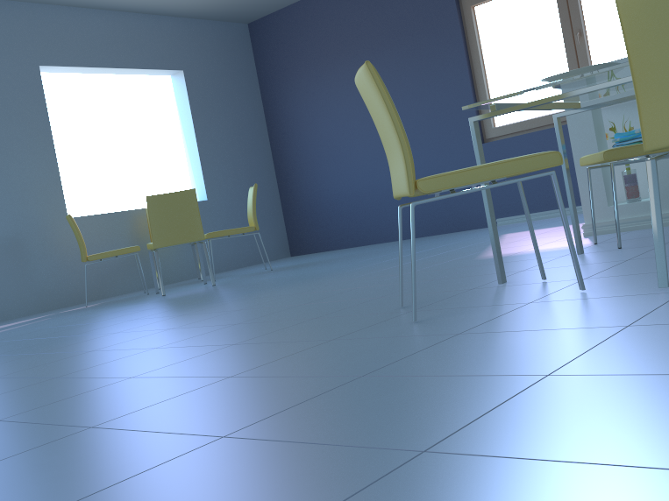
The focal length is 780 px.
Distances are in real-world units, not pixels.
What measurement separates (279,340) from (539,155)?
871mm

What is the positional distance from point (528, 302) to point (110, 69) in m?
5.74

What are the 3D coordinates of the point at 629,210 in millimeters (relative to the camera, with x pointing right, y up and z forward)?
(1390, 189, 3650)

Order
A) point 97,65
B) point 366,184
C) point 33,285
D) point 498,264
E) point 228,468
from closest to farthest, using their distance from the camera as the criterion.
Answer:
point 228,468 < point 498,264 < point 33,285 < point 97,65 < point 366,184

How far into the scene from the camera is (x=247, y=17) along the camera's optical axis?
7.93 metres

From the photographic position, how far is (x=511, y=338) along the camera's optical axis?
1.60 meters

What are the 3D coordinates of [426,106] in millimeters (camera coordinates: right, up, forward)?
(818, 1282, 6873)

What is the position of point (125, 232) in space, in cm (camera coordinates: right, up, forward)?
(-181, 16, 678)

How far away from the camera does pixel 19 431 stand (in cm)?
158

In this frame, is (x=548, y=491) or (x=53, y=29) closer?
(x=548, y=491)

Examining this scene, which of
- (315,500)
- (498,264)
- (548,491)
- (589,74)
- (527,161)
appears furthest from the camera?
(498,264)

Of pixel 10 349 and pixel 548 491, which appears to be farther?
pixel 10 349

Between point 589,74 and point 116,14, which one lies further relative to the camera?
point 116,14

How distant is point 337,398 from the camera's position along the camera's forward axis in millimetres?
1356

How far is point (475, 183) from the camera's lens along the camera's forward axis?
2069mm

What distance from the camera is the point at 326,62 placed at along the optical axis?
754 centimetres

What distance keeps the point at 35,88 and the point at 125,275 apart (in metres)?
1.71

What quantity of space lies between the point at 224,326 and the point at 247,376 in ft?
3.62

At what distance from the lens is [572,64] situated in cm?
600

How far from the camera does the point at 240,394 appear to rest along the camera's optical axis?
5.05ft

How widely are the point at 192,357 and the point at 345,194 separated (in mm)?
5554

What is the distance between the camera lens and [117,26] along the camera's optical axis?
273 inches

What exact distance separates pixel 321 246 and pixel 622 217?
4531mm
